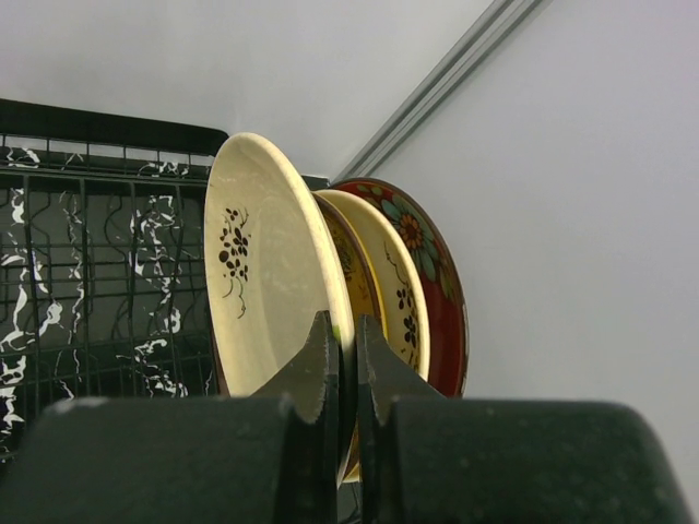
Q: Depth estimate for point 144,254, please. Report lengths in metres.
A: 0.468 metres or so.
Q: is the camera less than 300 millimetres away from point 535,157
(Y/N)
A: N
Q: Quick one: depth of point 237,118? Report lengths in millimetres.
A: I'd say 485 millimetres.
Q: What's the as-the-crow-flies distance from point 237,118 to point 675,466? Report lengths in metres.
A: It's about 0.525 metres.
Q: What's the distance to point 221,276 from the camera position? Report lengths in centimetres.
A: Roughly 23.0 centimetres.
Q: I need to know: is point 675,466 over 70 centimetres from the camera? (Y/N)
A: N
